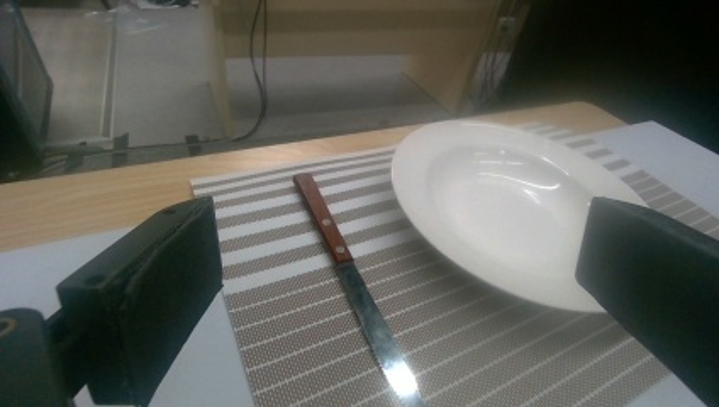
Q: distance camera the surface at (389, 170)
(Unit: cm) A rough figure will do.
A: 35cm
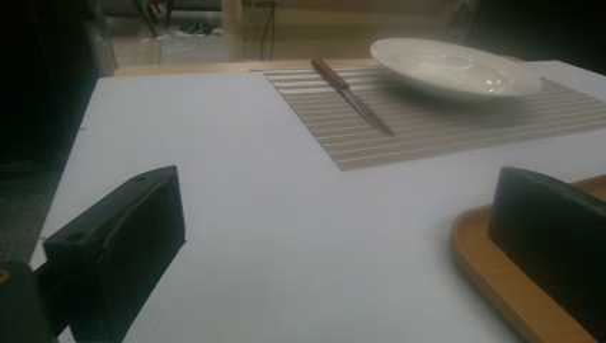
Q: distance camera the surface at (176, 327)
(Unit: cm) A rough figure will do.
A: 14cm
